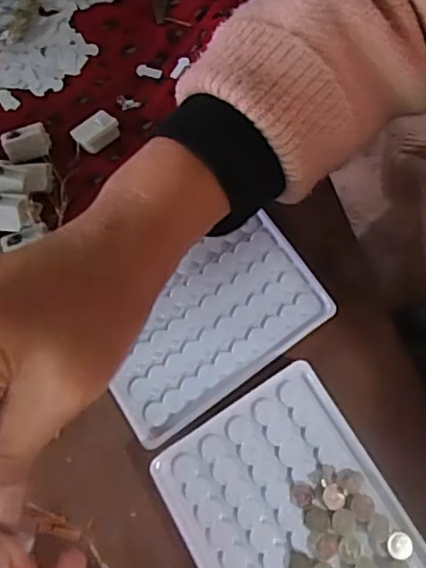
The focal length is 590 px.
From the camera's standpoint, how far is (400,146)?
1.482 feet

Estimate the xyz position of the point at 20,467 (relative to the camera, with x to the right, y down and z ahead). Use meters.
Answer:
(-0.070, 0.065, 0.241)

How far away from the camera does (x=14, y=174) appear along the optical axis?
14.26 inches

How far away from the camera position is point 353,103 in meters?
0.284

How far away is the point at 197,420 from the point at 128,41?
0.870 ft

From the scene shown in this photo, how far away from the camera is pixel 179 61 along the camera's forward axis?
39.9cm

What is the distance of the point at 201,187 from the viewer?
0.259 m

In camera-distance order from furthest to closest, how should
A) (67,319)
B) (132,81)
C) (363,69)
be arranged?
(132,81)
(363,69)
(67,319)

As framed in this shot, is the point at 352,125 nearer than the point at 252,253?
Yes

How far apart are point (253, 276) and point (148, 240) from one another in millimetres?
130

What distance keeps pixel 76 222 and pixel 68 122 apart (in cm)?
17.6

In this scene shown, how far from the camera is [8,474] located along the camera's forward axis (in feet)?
0.791

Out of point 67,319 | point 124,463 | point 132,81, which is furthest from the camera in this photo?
point 132,81

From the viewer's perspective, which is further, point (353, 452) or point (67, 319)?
point (353, 452)

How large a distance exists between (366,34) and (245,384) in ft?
0.656

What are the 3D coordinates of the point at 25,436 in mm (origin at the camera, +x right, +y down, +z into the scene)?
(-67, 53, 235)

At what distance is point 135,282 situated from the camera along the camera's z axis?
240mm

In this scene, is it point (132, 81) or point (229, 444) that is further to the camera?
point (132, 81)

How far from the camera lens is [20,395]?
0.758 feet

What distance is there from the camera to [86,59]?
0.415 m

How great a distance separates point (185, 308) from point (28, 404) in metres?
0.144

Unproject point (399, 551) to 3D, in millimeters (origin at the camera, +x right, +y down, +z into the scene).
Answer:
(89, 123, 296)

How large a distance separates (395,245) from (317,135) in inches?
6.94
